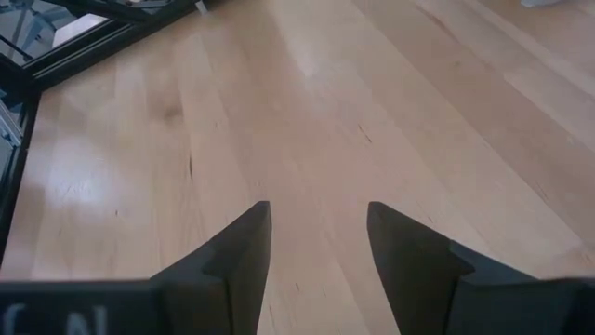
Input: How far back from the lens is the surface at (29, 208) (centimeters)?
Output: 34.4 cm
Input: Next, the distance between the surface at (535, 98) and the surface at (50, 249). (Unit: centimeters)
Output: 46.2 cm
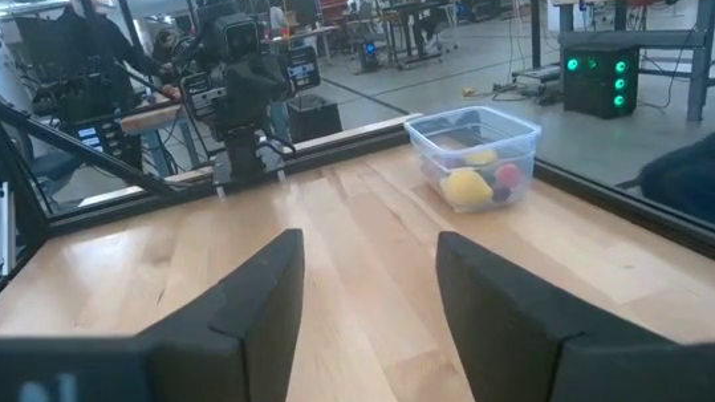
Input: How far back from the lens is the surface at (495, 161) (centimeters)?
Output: 48.5 cm
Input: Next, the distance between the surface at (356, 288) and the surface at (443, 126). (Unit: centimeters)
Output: 30.0 cm
